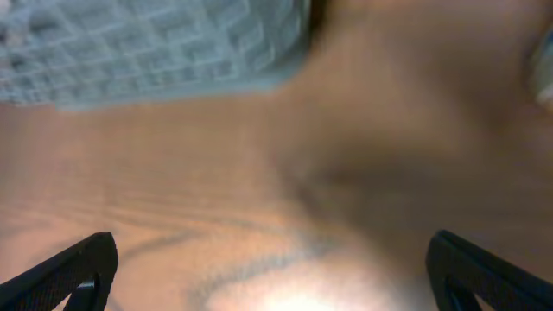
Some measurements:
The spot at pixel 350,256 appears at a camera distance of 17 centimetres.
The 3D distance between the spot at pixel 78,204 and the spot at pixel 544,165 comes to 37 centimetres.
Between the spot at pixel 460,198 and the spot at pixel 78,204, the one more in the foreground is the spot at pixel 460,198.
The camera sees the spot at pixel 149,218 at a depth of 24 centimetres.
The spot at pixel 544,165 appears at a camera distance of 15 centimetres.
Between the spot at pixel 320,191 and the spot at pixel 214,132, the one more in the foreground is the spot at pixel 320,191.
